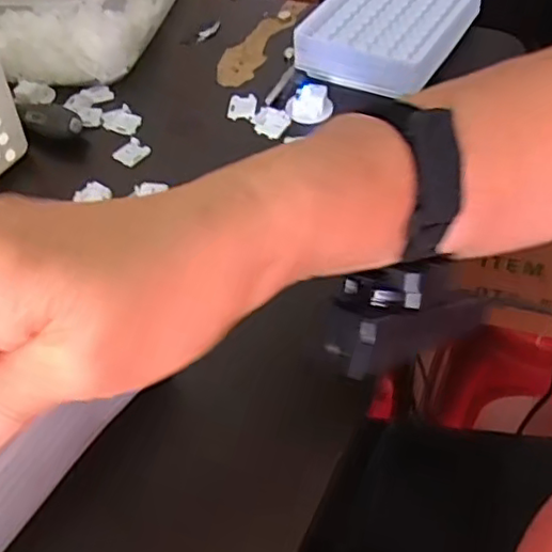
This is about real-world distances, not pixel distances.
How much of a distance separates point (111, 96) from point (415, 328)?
337 mm

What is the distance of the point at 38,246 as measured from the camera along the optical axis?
0.169 m

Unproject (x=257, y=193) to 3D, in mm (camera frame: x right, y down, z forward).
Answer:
(-6, -27, 214)

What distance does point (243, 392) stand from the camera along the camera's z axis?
36.4 cm

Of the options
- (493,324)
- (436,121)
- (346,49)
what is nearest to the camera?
(436,121)

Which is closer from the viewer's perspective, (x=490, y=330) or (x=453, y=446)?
(x=453, y=446)

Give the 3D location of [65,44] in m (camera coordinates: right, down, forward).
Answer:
(-0.164, -0.181, 0.505)

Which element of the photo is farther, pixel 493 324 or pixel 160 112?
pixel 493 324

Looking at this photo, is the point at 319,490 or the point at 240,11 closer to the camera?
the point at 319,490

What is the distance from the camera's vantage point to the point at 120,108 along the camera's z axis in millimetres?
494

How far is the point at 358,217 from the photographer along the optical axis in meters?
0.230

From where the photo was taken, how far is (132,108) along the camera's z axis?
490mm

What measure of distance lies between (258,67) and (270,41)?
0.038m

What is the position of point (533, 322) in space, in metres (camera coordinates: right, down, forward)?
(0.268, 0.048, 0.702)

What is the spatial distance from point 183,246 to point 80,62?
374 mm

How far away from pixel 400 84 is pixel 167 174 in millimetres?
174

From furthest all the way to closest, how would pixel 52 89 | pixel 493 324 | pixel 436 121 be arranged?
1. pixel 493 324
2. pixel 52 89
3. pixel 436 121

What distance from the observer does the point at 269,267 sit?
211 millimetres

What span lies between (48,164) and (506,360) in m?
0.518

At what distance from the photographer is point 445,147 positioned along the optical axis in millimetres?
256

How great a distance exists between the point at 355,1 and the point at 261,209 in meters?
0.358

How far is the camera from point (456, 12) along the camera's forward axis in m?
0.497

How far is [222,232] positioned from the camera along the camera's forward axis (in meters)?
0.198
